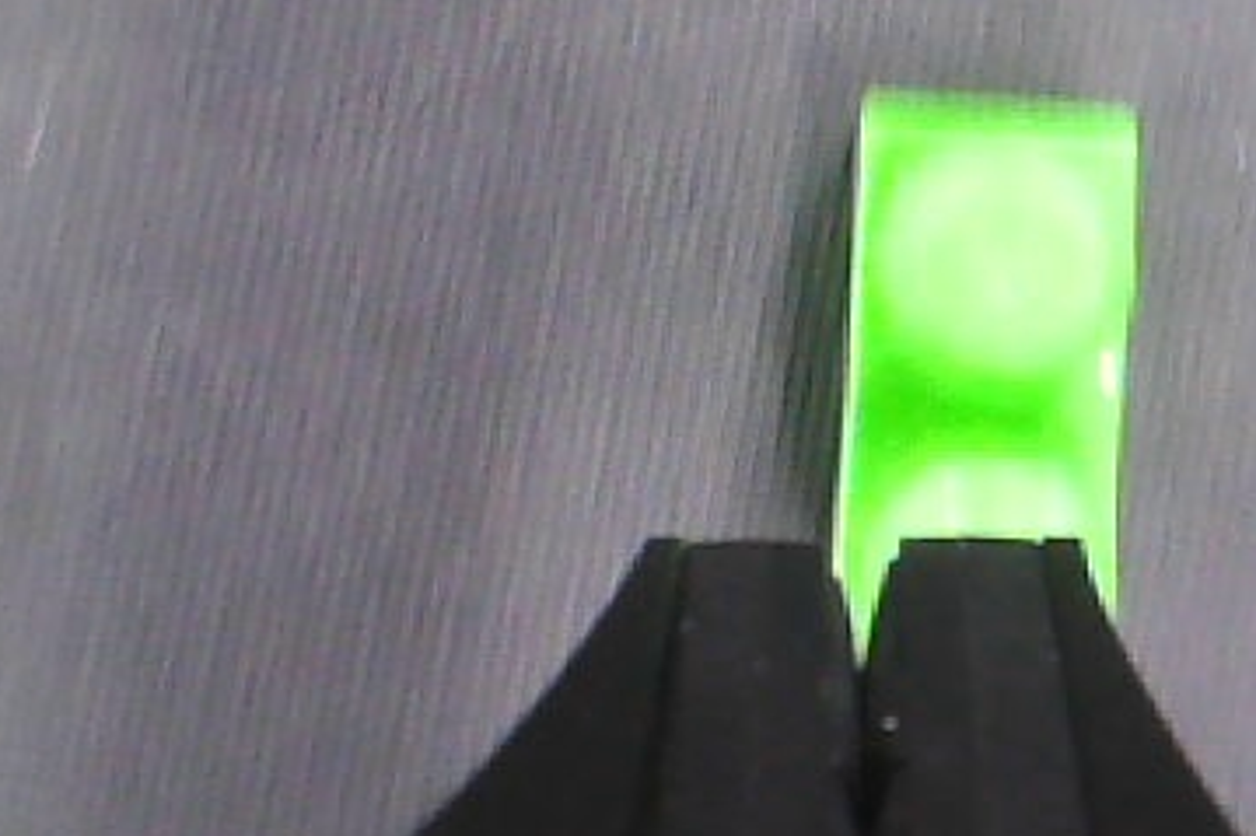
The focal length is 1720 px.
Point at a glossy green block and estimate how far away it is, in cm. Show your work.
Pixel: (991, 274)
Endpoints: (848, 364), (1120, 380)
Span in pixels = √((1120 - 848)² + (380 - 364)²) = 272 px
Real span ≈ 2.7 cm
Depth = focal length × real span / span in pixels = 1720 × 2.7 / 272 = 17.1 cm
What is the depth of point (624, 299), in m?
0.212
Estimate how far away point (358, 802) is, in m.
0.215
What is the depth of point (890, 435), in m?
0.172
